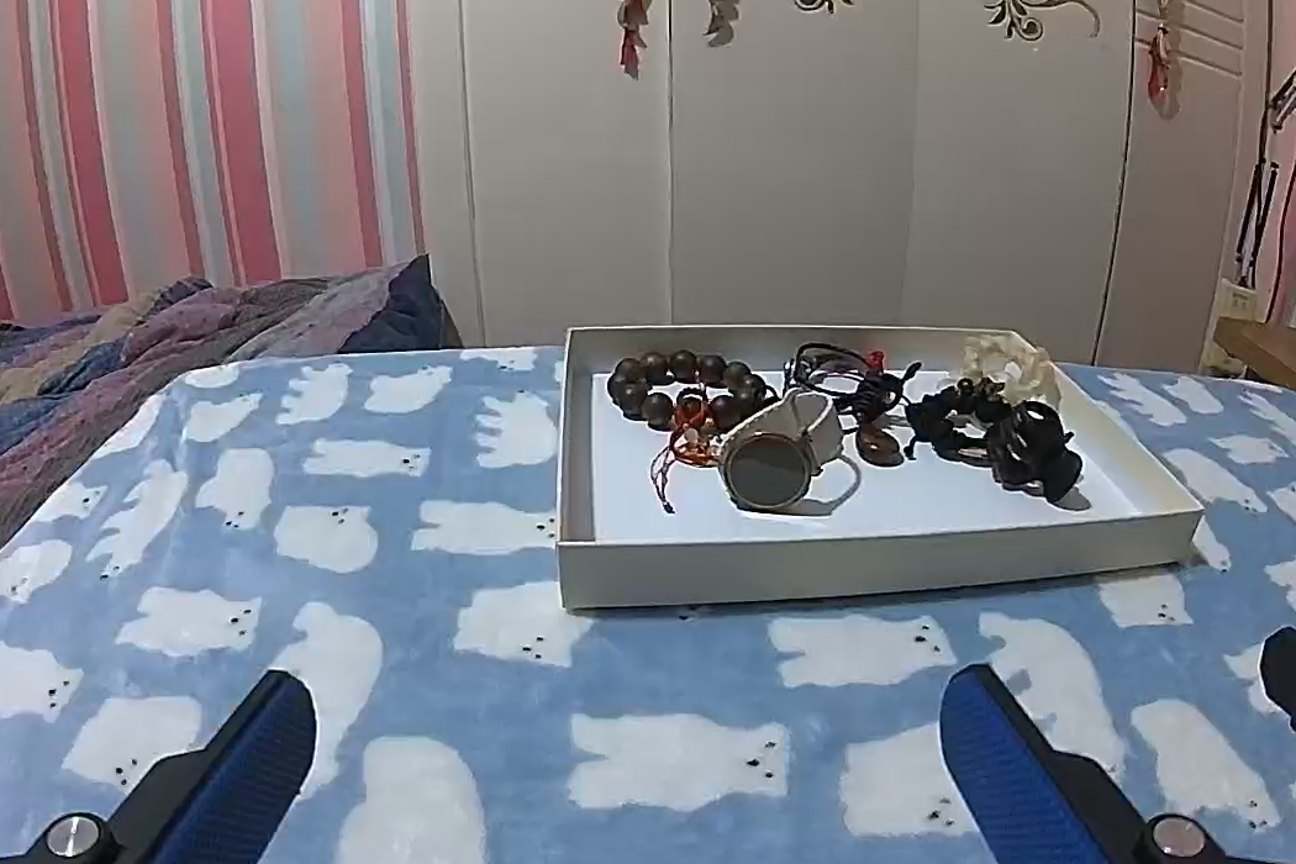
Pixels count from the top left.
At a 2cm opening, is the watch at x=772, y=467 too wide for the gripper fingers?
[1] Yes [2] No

[1]

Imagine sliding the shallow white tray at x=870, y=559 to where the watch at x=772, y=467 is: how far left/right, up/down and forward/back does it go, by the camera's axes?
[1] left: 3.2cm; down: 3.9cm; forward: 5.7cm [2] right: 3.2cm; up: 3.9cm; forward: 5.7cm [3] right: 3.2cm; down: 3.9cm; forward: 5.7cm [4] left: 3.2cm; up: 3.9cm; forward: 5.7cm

[4]

